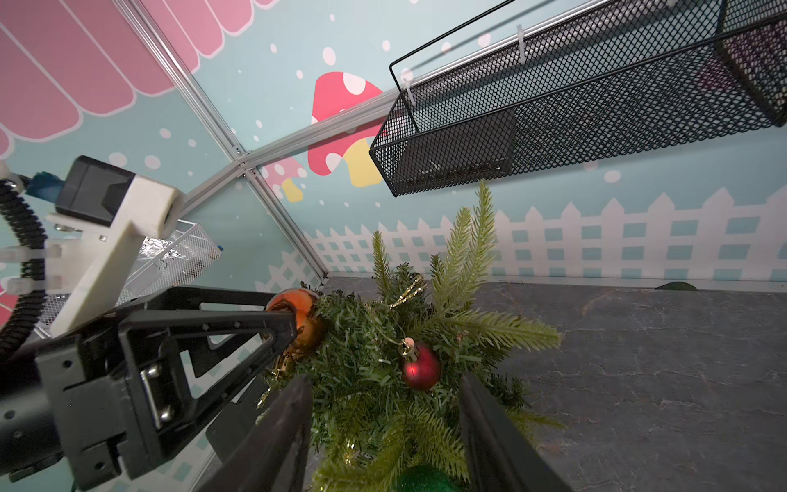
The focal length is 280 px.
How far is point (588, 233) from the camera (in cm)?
52.0
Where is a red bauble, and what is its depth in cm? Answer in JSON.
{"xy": [419, 371], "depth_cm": 17.6}
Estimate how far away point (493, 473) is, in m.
0.070
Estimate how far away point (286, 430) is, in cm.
7.4
